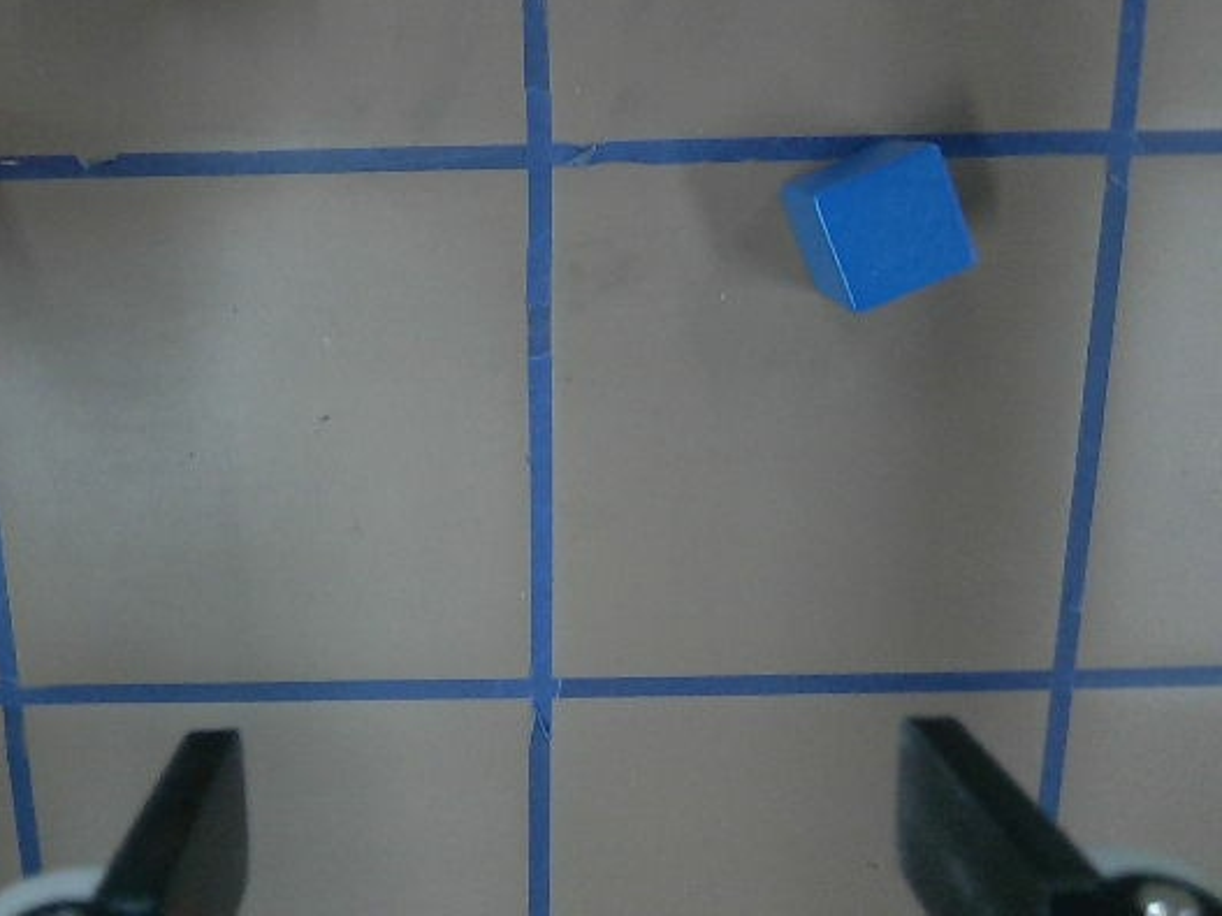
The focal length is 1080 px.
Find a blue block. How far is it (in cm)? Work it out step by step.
Pixel: (875, 219)
Edge pixels: (805, 254), (956, 194)
Size in pixels = √((956 − 805)² + (254 − 194)²) = 162 px
Real size ≈ 5.8 cm
Distance from the camera = focal length × real size ÷ size in pixels = 1080 × 5.8 ÷ 162 = 38.7 cm
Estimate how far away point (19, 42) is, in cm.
43.5
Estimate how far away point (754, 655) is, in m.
0.49
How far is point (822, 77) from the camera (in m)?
0.43
